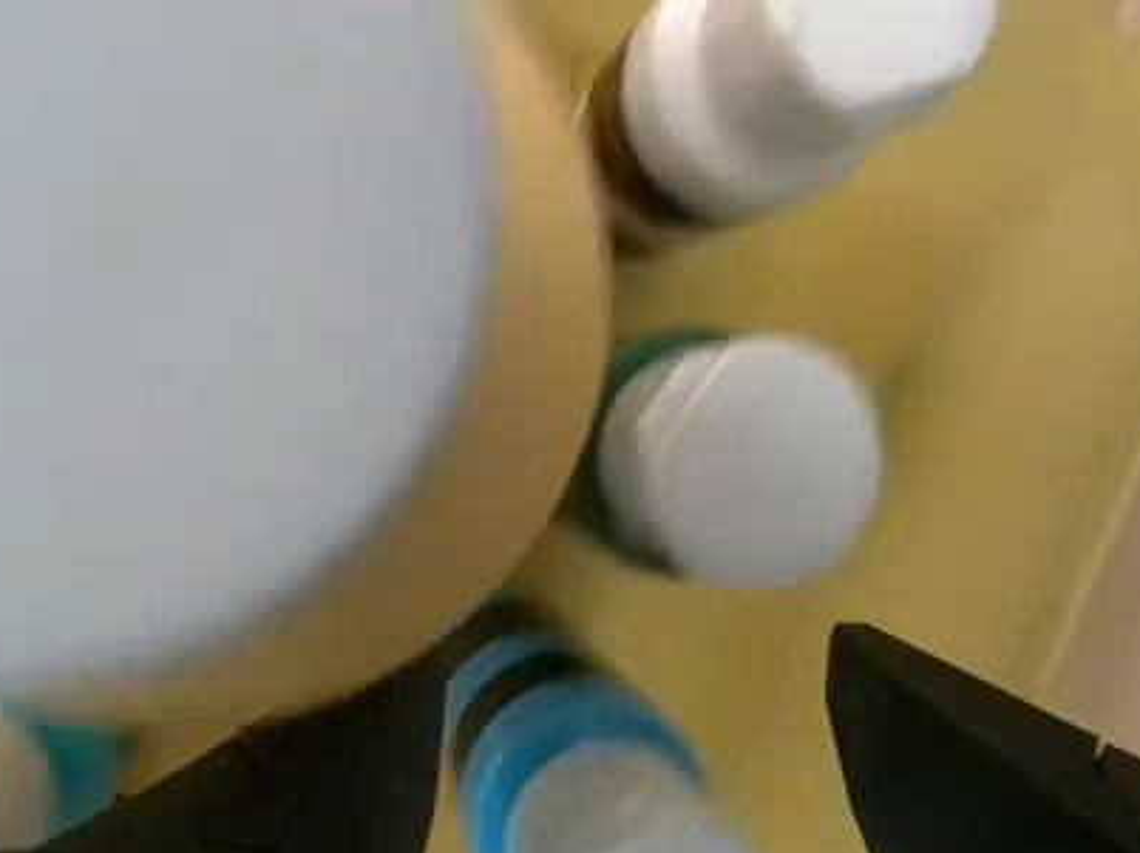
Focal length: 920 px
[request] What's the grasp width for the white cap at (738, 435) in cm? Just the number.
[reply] 3.1
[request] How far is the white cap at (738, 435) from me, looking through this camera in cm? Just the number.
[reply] 9.6
